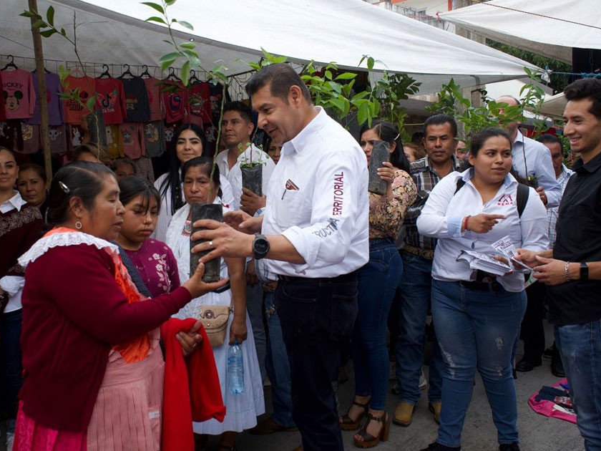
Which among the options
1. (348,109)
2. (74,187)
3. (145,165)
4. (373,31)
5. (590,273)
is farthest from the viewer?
(145,165)

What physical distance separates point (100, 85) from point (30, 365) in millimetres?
4535

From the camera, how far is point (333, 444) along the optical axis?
244cm

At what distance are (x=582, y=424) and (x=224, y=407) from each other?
1672mm

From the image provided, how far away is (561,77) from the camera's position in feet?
47.7

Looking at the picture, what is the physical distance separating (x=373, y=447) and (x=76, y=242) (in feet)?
8.14

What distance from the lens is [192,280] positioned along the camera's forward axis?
1999 mm

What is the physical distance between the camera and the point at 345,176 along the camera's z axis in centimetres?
216

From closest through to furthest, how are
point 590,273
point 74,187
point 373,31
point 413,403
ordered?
point 74,187, point 590,273, point 413,403, point 373,31

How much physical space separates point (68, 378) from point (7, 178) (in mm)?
2138

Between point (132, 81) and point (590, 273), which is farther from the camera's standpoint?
point (132, 81)

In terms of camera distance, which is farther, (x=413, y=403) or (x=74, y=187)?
(x=413, y=403)

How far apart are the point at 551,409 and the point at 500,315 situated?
1.45 meters

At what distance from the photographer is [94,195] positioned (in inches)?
80.5

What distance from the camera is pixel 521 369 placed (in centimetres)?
486

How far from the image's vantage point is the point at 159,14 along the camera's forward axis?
3513 mm

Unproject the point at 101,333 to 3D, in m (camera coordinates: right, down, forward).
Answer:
(-0.70, 0.38, 1.88)

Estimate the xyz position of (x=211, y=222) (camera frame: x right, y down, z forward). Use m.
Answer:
(-0.32, -0.01, 1.91)

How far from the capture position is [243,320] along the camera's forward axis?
125 inches

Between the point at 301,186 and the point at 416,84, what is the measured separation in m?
3.50

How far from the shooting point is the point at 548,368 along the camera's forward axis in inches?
193

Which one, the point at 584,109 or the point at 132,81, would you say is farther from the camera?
the point at 132,81

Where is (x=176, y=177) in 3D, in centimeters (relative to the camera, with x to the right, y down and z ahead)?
(-84, -33, 365)
